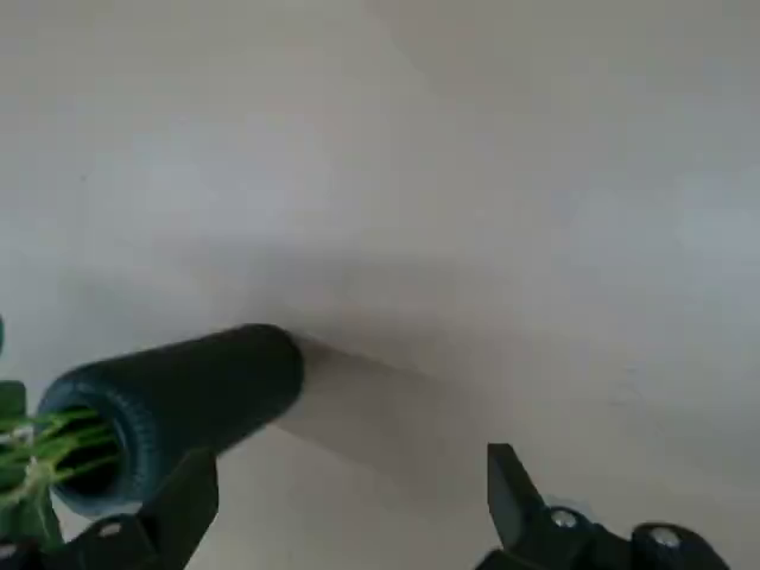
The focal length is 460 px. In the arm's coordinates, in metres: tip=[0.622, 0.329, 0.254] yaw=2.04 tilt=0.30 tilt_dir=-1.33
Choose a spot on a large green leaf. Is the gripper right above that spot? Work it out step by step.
Large green leaf: pixel (27, 517)
Going straight down, the gripper lands at: (456, 337)
Gap right in the picture ≈ -0.204 m
Gap up in the picture ≈ -0.075 m
Picture right, in the arm's axes = (cos(yaw), sin(yaw)) = (cos(2.04), sin(2.04)) = (-0.452, 0.892)
Picture up, in the arm's axes = (-sin(yaw), cos(yaw)) = (-0.892, -0.452)
Move = gap right × picture right + gap up × picture up = -0.204 × (-0.452, 0.892) + (-0.075) × (-0.892, -0.452) = (0.159, -0.148) m
Goal = tip + move = (0.622, 0.329) + (0.159, -0.148) = (0.781, 0.181) m
Distance to move = √(0.159² + (-0.148)²) = 0.217 m
Lined up (within 0.02 m)? 0.217 ≥ 0.02, so no
